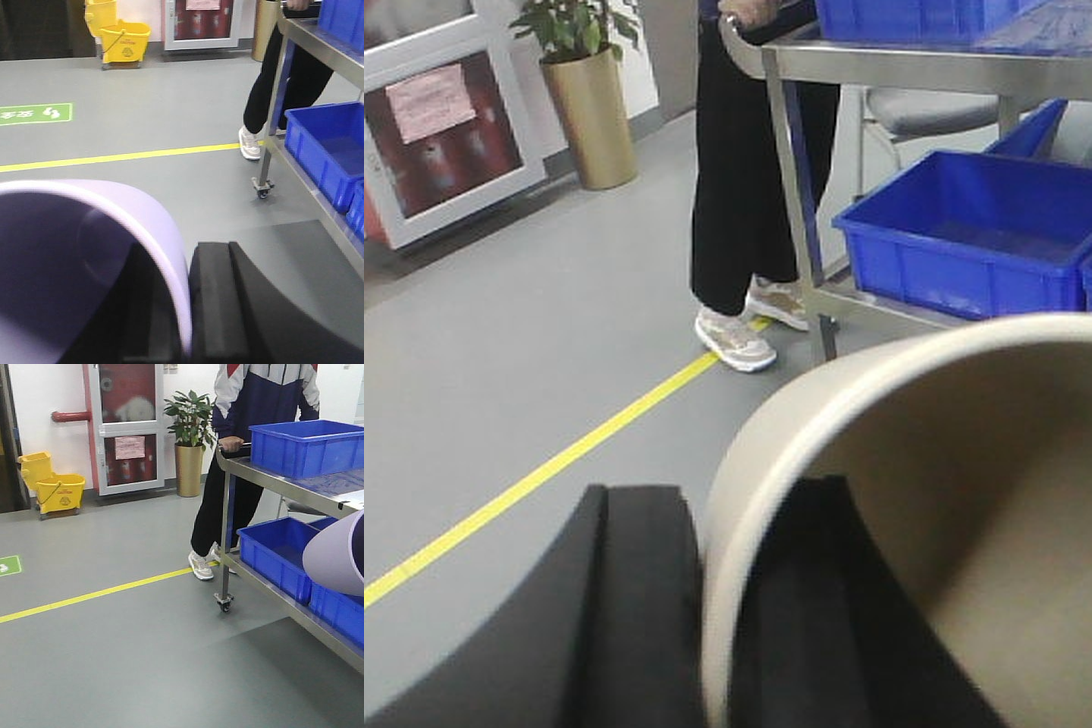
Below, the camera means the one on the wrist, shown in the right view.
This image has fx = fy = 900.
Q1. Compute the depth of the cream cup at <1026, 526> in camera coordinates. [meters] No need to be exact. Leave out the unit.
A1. 0.16

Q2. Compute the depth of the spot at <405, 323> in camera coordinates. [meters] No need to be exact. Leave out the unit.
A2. 2.96

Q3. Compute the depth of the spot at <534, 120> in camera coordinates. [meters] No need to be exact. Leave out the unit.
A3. 3.68

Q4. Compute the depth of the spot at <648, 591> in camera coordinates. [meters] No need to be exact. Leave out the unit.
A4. 0.09

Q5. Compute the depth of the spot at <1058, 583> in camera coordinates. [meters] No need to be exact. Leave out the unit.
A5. 0.15

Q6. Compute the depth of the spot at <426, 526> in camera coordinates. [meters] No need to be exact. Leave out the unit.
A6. 2.06

